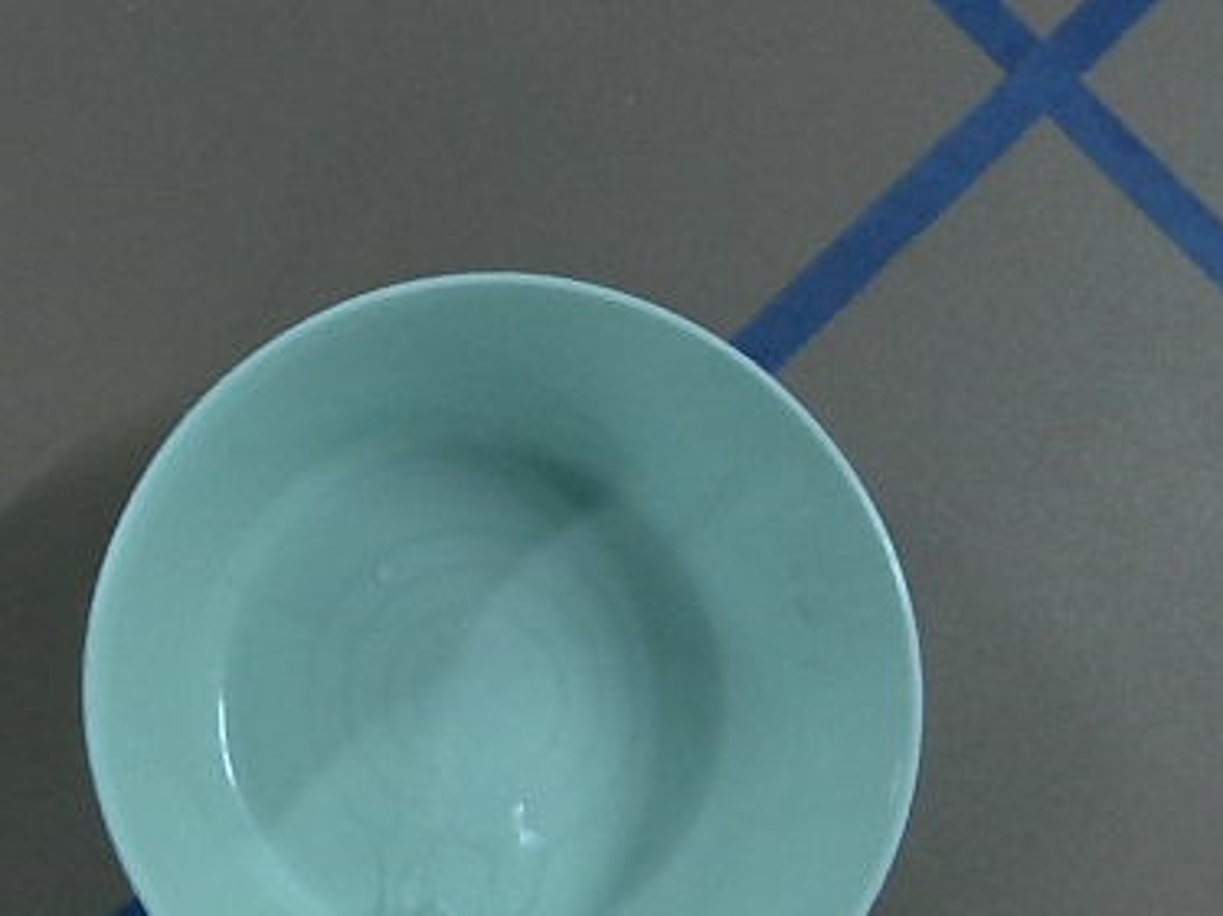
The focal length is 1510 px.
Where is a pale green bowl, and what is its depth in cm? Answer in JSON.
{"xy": [505, 633], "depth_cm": 25.2}
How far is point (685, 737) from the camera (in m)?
0.248
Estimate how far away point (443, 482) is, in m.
0.250
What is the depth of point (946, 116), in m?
0.280
